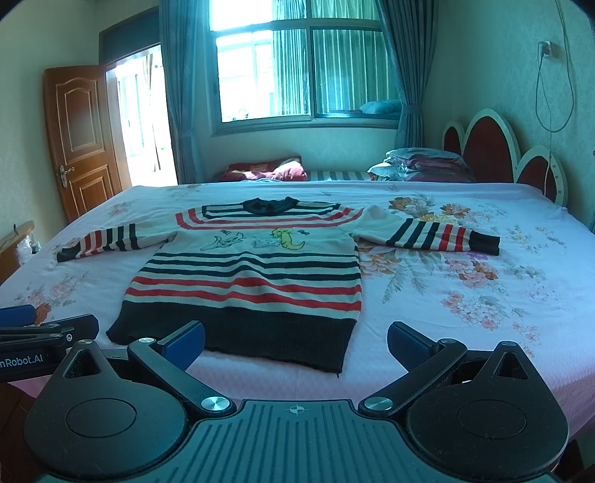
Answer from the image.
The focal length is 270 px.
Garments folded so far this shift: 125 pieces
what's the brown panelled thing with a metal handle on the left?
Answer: It's a wooden door, standing open.
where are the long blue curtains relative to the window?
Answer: They hang on both sides of the window.
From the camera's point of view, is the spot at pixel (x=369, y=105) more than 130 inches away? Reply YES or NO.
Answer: NO
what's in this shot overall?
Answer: A bedroom seen from a robot, with a striped sweater laid out flat on a floral bed sheet and a window and open door behind.
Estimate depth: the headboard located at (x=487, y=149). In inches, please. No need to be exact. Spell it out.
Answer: fifty-three inches
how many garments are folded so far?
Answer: 125 pieces
